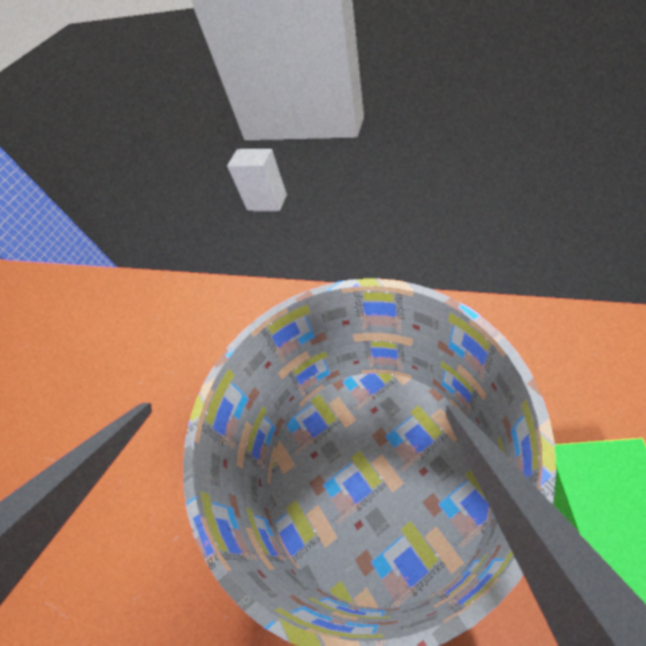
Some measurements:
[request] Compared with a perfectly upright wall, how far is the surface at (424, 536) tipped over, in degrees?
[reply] 90 deg
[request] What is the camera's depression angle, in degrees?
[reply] 55 deg
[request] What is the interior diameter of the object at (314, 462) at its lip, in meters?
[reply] 0.163 meters
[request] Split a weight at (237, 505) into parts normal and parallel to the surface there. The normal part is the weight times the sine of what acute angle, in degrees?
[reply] 0 deg
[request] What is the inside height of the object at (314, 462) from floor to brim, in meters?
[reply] 0.120 meters
